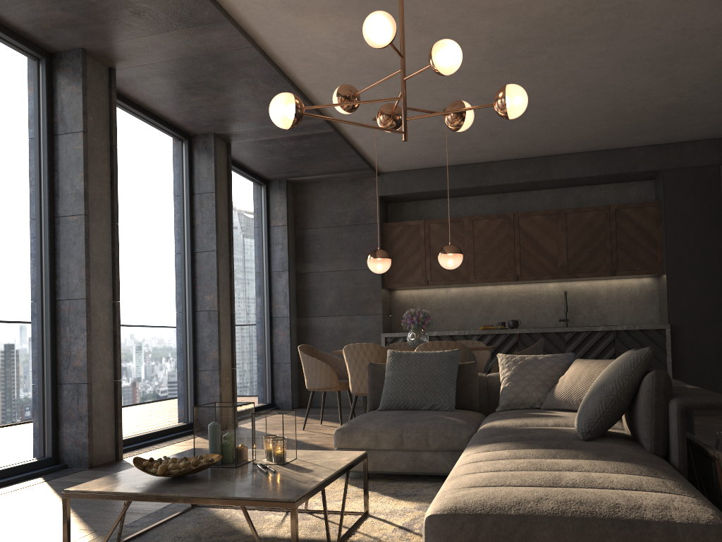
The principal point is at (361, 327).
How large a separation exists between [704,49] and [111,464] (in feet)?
18.2

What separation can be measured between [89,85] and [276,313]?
402 centimetres

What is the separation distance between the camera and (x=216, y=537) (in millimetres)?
2662

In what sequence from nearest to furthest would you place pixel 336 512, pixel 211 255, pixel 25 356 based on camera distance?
1. pixel 336 512
2. pixel 25 356
3. pixel 211 255

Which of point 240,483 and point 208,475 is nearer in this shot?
point 240,483

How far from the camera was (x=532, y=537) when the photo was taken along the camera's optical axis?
1.74 metres

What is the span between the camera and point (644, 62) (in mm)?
5077

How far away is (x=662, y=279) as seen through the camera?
744 centimetres

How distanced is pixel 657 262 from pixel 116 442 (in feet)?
20.4

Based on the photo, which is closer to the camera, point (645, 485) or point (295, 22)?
point (645, 485)

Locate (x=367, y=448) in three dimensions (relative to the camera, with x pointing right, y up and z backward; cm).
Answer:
(4, -71, -368)

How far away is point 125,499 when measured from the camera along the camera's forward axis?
7.36 ft

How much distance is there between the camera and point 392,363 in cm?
432

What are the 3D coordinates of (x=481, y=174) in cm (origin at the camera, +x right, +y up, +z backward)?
(151, 192, -780)

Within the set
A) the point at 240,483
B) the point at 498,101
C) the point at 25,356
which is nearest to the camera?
the point at 240,483

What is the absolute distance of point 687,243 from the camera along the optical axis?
7.14 meters

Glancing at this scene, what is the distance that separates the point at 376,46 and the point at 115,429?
3291 mm

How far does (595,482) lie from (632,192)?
6.76m

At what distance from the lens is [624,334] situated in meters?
7.25

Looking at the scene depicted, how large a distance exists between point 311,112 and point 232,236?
1594 mm

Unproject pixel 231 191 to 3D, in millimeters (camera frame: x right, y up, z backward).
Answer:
(-1381, 1456, -6645)

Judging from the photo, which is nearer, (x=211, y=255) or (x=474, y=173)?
(x=211, y=255)

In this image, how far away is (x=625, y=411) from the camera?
2.83 m
